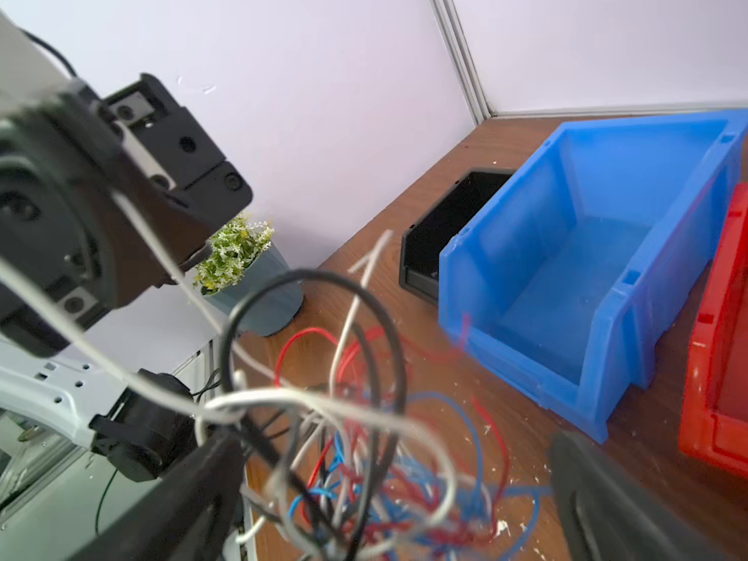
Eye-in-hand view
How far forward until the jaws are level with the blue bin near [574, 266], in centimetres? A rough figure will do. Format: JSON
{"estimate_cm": 28}
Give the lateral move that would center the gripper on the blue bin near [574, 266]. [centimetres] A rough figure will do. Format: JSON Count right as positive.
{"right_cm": 21}
